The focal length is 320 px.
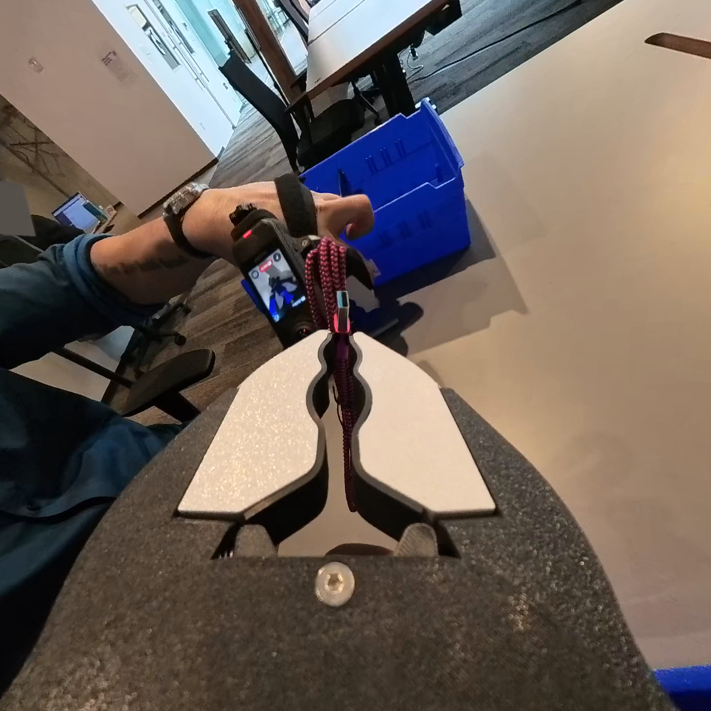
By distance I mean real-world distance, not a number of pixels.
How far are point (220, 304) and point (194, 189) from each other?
231.7 cm

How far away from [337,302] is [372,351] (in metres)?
0.038

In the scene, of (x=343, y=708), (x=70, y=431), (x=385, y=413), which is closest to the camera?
(x=343, y=708)

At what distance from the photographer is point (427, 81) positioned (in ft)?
9.426

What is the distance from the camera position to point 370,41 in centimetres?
139.0

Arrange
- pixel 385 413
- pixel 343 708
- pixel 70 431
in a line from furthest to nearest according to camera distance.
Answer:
pixel 70 431 > pixel 385 413 > pixel 343 708

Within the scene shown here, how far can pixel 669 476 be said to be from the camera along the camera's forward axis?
206 millimetres

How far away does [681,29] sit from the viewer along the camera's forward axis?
1.406 ft

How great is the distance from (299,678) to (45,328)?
21.12 inches

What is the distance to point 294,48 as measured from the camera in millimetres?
4090

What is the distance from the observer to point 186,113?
465.7cm

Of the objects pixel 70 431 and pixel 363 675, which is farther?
pixel 70 431

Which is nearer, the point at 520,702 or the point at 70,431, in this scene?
the point at 520,702

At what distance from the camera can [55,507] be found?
0.374 meters

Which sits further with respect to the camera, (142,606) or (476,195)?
(476,195)

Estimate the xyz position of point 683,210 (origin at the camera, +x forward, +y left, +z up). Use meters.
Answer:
(0.295, -0.288, 0.128)

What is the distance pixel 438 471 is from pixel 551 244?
354 mm

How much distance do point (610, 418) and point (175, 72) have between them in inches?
267.05

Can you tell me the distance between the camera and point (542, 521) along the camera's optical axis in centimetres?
6.3

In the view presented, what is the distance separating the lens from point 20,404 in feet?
1.301

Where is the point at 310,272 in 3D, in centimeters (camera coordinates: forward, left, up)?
(15.6, 2.2, 4.0)

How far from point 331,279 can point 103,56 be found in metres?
6.281

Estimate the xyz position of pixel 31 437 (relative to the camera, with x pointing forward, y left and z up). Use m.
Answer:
(0.392, 0.407, -0.103)
